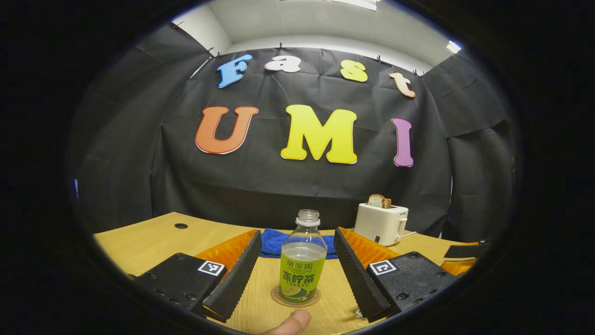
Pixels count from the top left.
From where the picture was taken, the point at [374, 272] is about 5 centimeters away.
From where the picture was taken, the point at [328, 149] is about 61 centimeters away.
From where the picture was taken, the point at [299, 127] is about 60 centimeters away.
From where the picture was taken, the point at [286, 140] is about 59 centimeters away.
